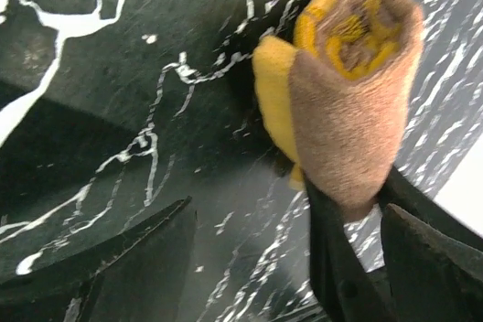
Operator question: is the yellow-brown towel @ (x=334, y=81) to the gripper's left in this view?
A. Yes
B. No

B. No

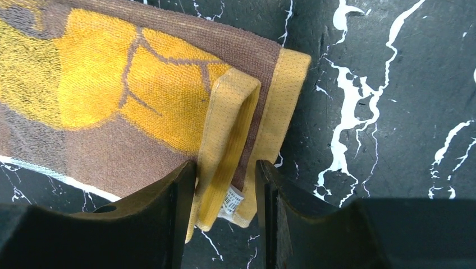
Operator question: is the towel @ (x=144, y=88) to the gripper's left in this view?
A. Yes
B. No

A. Yes

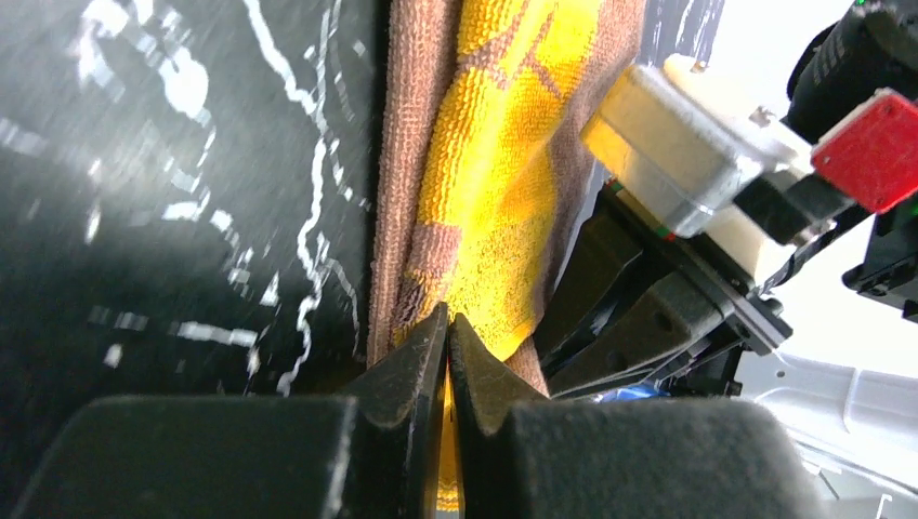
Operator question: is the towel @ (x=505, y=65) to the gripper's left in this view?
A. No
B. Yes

A. No

